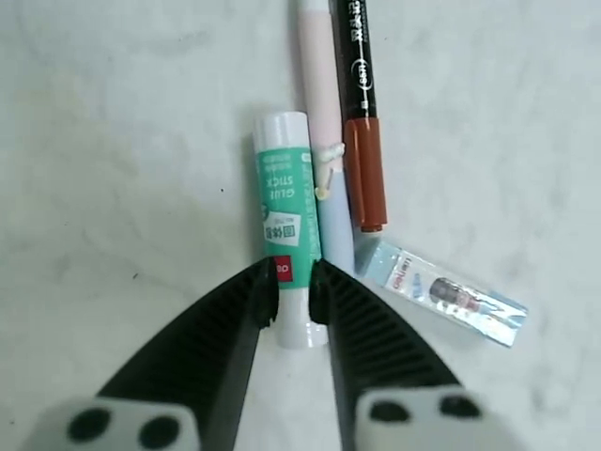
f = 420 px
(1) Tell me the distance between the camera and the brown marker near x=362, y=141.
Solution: Maybe 6.5in.
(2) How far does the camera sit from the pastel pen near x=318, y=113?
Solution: The camera is 6.6in from the pastel pen near x=318, y=113.
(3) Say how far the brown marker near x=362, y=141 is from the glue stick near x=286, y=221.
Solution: That's roughly 1.7in.
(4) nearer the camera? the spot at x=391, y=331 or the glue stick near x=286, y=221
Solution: The spot at x=391, y=331.
